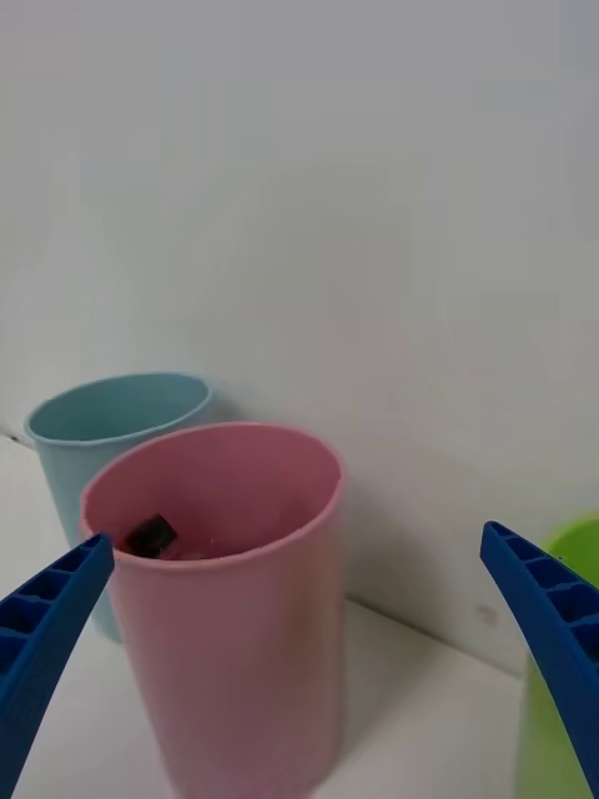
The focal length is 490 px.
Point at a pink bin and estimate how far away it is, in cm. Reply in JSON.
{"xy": [237, 623], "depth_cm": 25.3}
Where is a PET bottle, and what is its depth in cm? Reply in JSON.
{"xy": [154, 536], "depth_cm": 36.6}
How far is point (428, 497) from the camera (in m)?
0.40
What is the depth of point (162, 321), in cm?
52.1
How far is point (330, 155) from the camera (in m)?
0.35
